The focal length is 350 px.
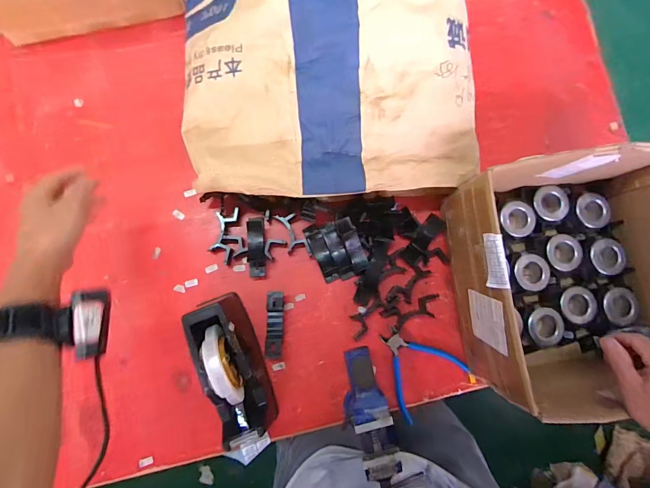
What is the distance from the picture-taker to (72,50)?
627mm

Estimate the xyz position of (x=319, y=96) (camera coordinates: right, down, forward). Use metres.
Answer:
(-0.007, -0.216, 0.501)

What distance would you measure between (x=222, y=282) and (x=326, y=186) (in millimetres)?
246

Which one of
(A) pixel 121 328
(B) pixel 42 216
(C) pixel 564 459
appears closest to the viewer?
(B) pixel 42 216

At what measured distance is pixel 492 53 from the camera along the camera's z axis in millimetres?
666

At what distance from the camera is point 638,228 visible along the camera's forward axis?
0.567 meters

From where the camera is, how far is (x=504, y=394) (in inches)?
18.19

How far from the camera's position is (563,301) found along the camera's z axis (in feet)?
1.881

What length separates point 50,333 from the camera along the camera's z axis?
1.134 ft

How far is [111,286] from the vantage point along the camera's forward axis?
589mm

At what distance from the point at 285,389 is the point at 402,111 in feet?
1.550

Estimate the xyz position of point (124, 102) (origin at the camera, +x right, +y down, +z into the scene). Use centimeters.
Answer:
(-35.7, -25.3, 62.5)

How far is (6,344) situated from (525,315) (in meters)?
0.655

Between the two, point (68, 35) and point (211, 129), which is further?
point (68, 35)

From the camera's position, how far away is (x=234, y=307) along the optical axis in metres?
0.563

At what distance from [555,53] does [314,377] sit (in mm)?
761

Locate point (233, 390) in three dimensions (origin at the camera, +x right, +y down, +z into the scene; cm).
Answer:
(-12.0, 19.3, 47.5)

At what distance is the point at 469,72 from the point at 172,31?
1.772ft

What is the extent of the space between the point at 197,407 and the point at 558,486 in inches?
53.40

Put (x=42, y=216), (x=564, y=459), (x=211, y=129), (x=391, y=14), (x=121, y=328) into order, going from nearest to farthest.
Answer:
(x=42, y=216) < (x=391, y=14) < (x=211, y=129) < (x=121, y=328) < (x=564, y=459)

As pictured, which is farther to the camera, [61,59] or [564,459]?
[564,459]

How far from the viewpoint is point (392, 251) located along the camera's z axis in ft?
1.895
